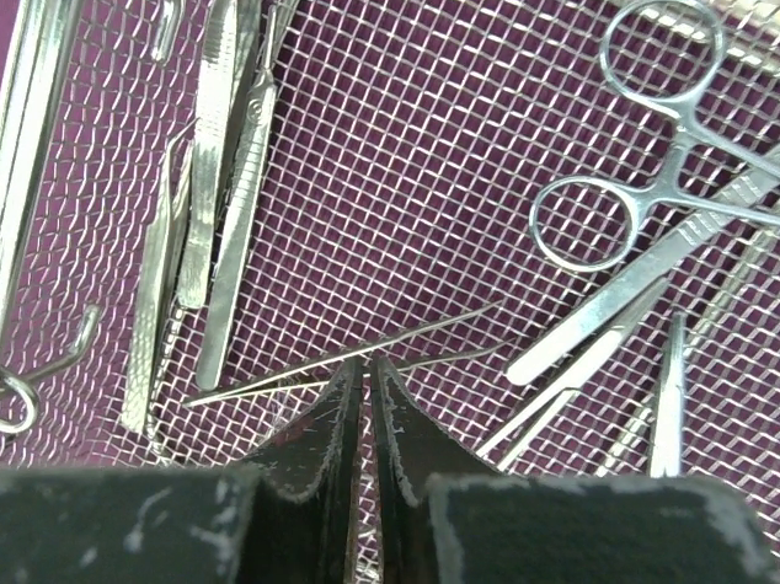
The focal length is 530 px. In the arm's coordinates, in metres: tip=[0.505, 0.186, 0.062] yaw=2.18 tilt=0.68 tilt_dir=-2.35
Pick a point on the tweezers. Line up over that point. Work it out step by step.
Tweezers: pixel (226, 54)
Where the gripper would land: (381, 337)
Offset right in the picture ≈ -0.043 m
Offset up in the picture ≈ 0.086 m
Picture right, in the arm's axes = (cos(yaw), sin(yaw)) = (cos(2.18), sin(2.18)) = (-0.572, 0.820)
Picture up, in the arm's axes = (-sin(yaw), cos(yaw)) = (-0.820, -0.572)
Move = offset right × picture right + offset up × picture up = -0.043 × (-0.572, 0.820) + 0.086 × (-0.820, -0.572) = (-0.046, -0.084) m
New position = tip + move = (0.505, 0.186) + (-0.046, -0.084) = (0.459, 0.102) m
Distance to move = √((-0.046)² + (-0.084)²) = 0.096 m
Lined up already (within 0.02 m)? 0.096 ≥ 0.02, so no
